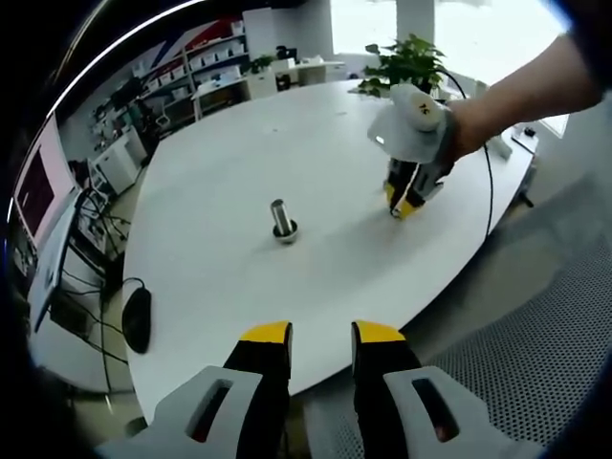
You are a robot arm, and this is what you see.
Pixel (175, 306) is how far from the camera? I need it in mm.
235 millimeters
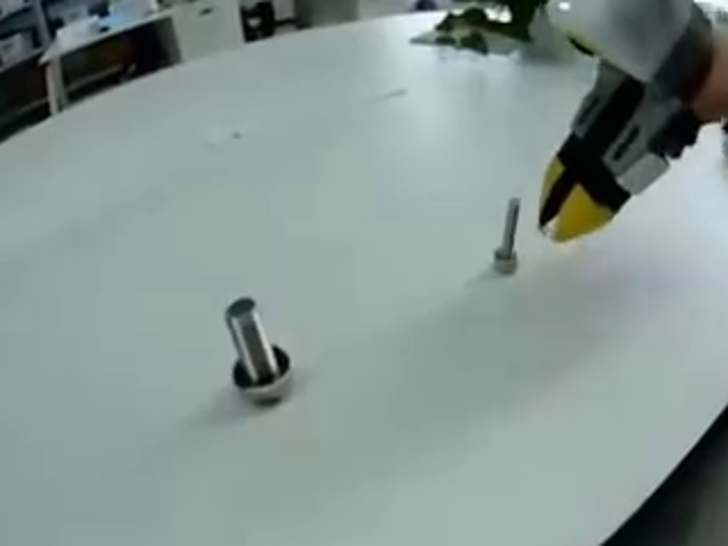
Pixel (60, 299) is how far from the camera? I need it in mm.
378 millimeters
